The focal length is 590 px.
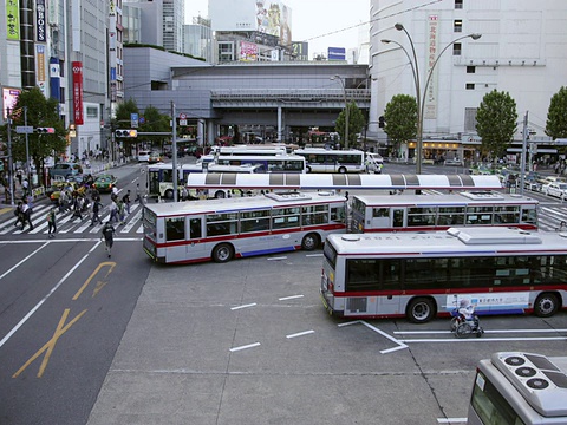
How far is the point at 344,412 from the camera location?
12.6 metres

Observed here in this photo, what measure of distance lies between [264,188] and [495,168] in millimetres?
40245

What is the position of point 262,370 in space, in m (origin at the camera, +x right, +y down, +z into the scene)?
(-0.52, 3.96, 14.84)

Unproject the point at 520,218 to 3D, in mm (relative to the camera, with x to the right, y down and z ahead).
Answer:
(11582, 318, 28560)

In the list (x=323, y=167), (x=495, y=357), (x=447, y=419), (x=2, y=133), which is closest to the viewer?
(x=495, y=357)

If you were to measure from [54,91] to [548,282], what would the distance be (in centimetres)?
6452

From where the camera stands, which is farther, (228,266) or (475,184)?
(475,184)

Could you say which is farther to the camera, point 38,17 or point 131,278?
point 38,17

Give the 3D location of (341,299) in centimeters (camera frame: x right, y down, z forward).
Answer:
(177, 262, 1780)

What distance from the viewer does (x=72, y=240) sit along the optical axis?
31198 millimetres

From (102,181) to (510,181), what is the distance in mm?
35535

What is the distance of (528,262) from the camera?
18445 millimetres

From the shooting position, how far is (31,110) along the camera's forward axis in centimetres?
5034

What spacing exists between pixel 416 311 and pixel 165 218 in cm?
1117

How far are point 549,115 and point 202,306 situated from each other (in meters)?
64.4

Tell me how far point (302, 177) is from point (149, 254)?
14939mm

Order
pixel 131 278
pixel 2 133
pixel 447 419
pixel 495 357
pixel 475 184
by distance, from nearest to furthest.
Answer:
pixel 495 357
pixel 447 419
pixel 131 278
pixel 475 184
pixel 2 133

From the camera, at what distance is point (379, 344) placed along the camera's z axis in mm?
16633

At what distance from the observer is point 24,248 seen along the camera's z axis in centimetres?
2937

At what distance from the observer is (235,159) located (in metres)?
54.9

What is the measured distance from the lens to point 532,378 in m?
8.67

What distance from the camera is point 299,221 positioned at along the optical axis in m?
27.3

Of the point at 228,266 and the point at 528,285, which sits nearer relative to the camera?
the point at 528,285
